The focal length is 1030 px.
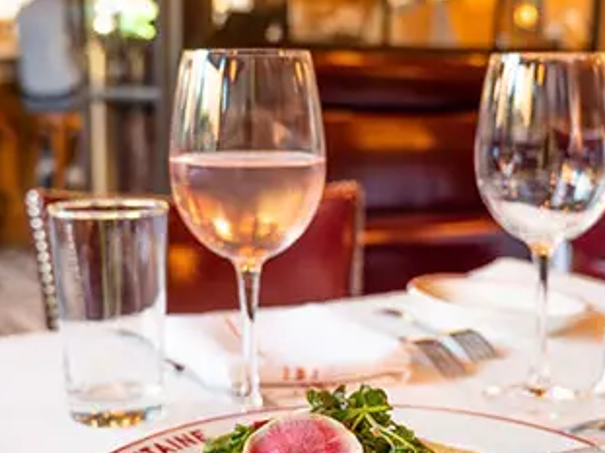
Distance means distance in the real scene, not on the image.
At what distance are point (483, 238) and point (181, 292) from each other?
6.09ft

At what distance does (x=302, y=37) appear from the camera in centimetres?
692

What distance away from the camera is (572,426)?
2.12 feet

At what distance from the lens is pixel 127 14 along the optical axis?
4.78m

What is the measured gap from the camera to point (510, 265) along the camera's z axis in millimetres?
1183

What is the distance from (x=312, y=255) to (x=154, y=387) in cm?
68

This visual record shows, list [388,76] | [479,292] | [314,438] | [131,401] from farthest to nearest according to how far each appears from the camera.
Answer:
1. [388,76]
2. [479,292]
3. [131,401]
4. [314,438]

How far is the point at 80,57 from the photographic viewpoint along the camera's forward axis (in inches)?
206

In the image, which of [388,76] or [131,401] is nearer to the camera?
[131,401]

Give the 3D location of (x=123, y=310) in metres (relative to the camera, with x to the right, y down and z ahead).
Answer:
(-0.12, 0.06, 0.72)

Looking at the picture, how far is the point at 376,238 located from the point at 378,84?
520mm

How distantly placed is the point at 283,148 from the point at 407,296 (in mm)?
380

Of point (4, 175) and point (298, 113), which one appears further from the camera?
point (4, 175)

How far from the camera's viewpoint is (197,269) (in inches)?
52.9

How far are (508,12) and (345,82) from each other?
15.3 feet

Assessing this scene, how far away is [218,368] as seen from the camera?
743 mm

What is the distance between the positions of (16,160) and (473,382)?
603cm

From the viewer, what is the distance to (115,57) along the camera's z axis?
491 centimetres

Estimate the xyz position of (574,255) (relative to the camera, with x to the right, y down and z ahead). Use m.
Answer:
(0.77, 0.08, 2.92)

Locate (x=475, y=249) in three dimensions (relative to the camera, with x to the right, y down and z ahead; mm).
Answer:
(508, 69, 3023)

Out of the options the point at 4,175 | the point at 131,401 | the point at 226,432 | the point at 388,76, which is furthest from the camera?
the point at 4,175

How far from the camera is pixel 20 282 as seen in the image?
5278mm

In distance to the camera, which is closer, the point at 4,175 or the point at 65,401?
the point at 65,401
